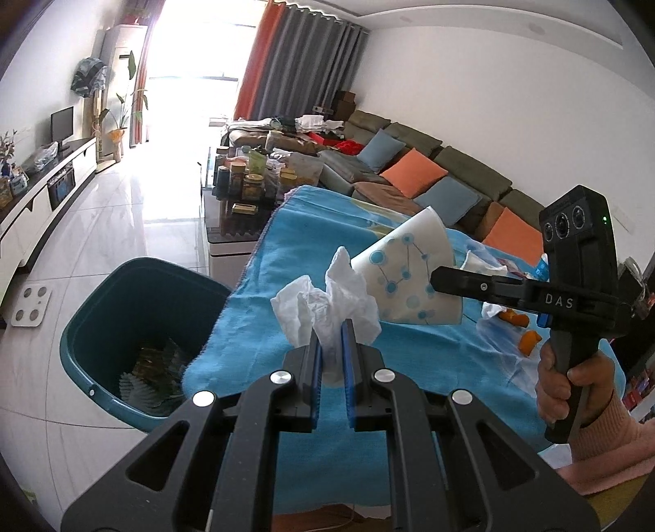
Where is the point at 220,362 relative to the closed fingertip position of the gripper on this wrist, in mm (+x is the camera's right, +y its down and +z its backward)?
(-77, 35, -25)

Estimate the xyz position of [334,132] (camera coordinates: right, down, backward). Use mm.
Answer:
(52, -1481, -2577)

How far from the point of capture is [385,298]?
18.8 cm

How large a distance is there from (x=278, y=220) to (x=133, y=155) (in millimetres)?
3085

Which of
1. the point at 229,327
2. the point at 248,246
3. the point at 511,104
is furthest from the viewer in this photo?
the point at 511,104

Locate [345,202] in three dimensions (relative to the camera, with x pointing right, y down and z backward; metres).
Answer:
(0.028, -0.105, -0.425)

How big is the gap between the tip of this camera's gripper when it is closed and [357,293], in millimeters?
25

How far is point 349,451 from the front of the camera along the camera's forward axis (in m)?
0.125

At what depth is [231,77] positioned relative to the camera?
2609 millimetres

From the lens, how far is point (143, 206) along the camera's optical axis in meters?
1.429

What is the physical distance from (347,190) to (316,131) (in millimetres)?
1224

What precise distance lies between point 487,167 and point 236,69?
3.331 metres

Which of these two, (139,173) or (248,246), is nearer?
(248,246)

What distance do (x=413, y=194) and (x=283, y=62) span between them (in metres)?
2.540

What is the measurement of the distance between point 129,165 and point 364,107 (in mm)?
2919

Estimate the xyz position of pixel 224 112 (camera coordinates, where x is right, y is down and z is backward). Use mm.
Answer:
(-1528, -2200, -2954)

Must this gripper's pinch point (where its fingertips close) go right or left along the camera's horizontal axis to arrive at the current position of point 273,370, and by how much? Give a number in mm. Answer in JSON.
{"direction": "left", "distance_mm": 38}

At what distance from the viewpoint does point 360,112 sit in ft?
8.698

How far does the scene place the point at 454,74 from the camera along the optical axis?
1.680m

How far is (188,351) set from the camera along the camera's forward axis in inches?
12.60

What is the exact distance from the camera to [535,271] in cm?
50.2

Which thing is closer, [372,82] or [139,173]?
[139,173]

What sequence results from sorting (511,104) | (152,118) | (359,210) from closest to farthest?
(359,210), (511,104), (152,118)

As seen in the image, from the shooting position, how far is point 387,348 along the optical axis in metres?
0.204

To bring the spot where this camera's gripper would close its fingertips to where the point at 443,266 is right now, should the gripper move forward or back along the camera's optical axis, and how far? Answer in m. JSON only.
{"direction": "forward", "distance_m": 0.059}

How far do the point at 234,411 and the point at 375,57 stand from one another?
3.823 metres

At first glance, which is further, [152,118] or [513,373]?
[152,118]
